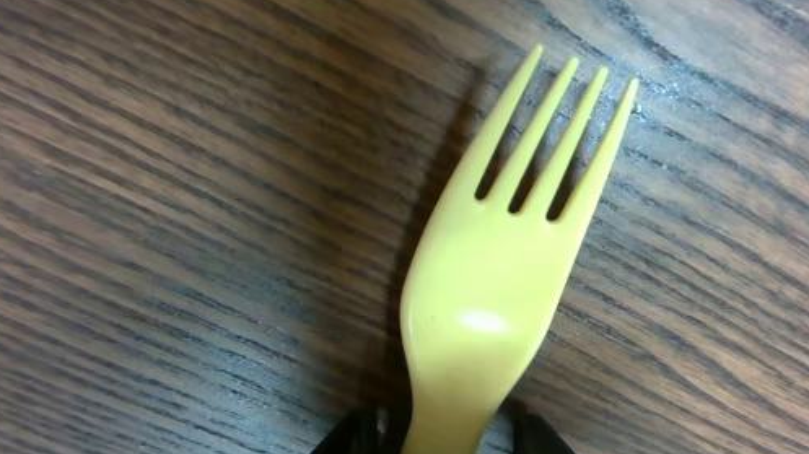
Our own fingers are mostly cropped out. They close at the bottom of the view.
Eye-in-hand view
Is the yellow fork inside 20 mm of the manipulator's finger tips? No
